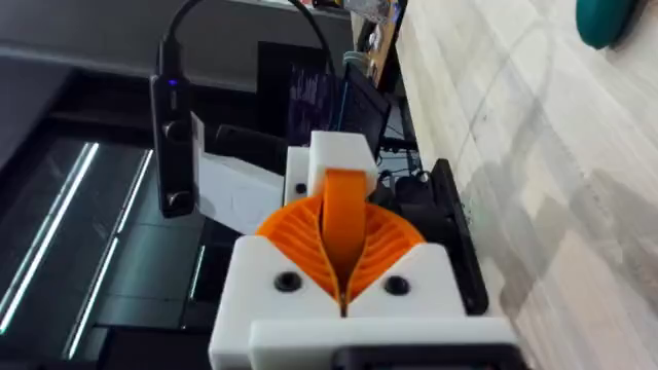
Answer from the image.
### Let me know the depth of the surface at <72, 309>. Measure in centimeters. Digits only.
246.9

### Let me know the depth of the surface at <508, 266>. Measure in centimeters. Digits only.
32.2

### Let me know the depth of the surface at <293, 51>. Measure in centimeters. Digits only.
189.2

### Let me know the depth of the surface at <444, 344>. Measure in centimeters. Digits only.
10.7

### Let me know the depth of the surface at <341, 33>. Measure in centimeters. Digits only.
283.6

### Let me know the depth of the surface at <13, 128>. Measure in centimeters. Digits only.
276.9

